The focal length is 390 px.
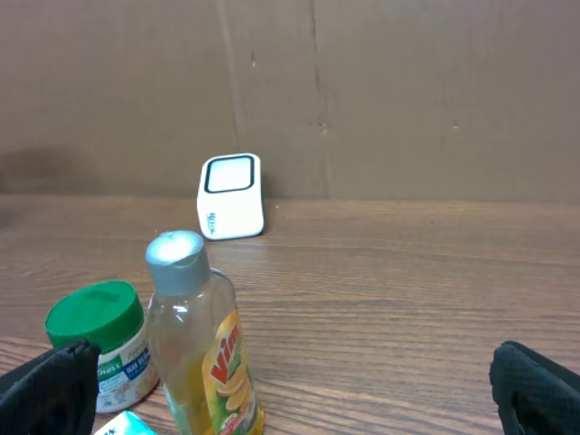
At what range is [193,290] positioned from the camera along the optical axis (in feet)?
0.696

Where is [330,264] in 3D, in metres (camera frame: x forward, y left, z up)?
(0.472, -0.050, -0.056)

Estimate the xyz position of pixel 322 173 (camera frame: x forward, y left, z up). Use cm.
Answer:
(64.2, -5.4, 7.2)

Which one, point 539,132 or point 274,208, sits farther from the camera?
point 274,208

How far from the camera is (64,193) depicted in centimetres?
86.9

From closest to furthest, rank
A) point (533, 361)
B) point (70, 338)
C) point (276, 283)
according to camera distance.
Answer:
point (533, 361) → point (70, 338) → point (276, 283)

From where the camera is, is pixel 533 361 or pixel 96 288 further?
pixel 96 288

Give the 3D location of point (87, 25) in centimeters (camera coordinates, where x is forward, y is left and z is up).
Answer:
(66.7, 34.0, 32.3)

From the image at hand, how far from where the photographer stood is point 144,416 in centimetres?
30.9

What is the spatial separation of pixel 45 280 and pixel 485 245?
0.560m

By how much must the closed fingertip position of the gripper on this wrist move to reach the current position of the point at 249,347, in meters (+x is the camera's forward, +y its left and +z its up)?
(0.267, 0.040, -0.085)

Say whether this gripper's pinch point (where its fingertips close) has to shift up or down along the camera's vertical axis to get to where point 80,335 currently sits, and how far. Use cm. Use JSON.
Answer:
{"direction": "down", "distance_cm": 4.8}

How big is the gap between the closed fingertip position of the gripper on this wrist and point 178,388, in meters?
0.163

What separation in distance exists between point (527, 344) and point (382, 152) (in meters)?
0.347

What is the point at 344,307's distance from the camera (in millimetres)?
396

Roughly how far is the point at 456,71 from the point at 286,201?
0.321 metres

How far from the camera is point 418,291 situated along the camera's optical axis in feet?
1.324

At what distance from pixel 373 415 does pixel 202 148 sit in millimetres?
536

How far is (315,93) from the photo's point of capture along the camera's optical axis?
1.924 feet

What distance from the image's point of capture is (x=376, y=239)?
0.510 metres

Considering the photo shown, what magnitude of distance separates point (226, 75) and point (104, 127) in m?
0.288

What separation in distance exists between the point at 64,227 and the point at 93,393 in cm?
66.7

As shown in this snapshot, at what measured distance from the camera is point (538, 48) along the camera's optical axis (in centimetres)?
47.2

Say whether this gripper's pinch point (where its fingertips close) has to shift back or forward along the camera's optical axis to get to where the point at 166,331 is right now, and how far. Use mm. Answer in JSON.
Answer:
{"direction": "forward", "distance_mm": 121}

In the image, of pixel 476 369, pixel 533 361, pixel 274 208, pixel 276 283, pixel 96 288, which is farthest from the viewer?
pixel 274 208

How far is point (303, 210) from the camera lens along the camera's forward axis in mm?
621

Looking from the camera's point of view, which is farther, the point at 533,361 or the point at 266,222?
the point at 266,222
